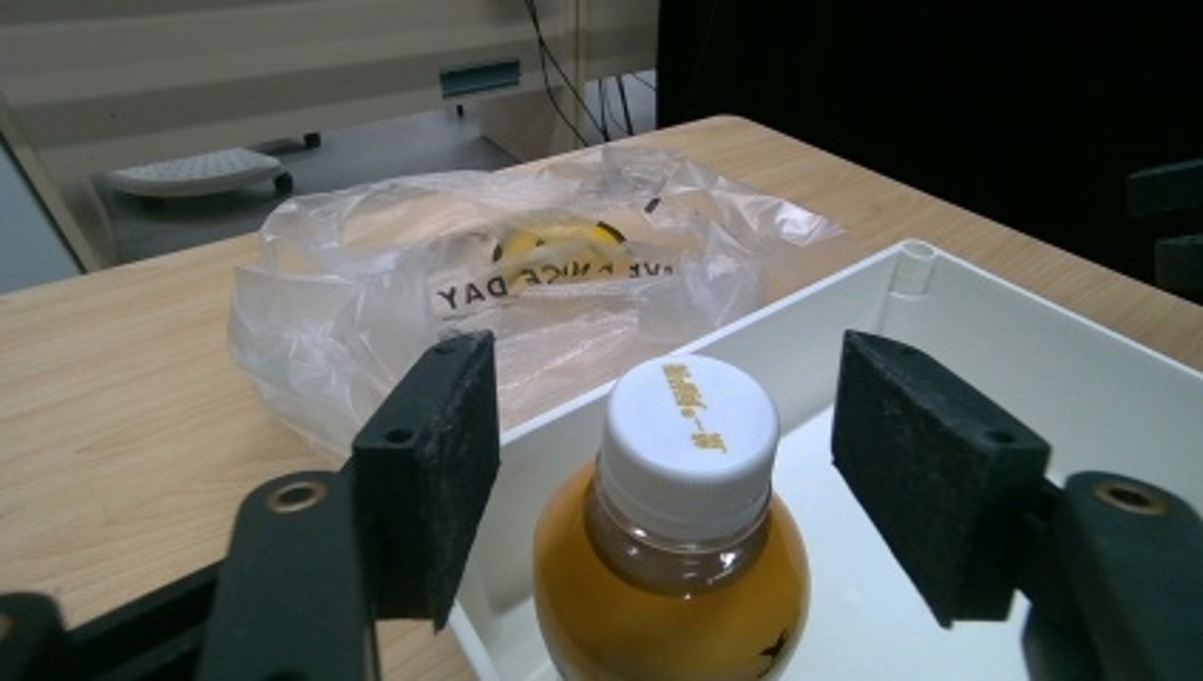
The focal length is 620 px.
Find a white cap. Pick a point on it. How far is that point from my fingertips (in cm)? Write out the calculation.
Where the fingertips would meet: at (654, 381), depth ≈ 11.4 cm
White cap: at (688, 455), depth ≈ 7.9 cm
Forward = object depth − fingertip depth = 7.9 − 11.4 = -3.5 cm
Right of the fingertips ≈ 0.1 cm
Down from the fingertips ≈ 0.7 cm
Total distance = √(forward² + right² + down²) = √((-3.5)² + 0.1² + 0.7²) = 3.6 cm
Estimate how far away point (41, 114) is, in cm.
108.1
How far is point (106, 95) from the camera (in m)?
1.118
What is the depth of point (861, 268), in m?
0.305
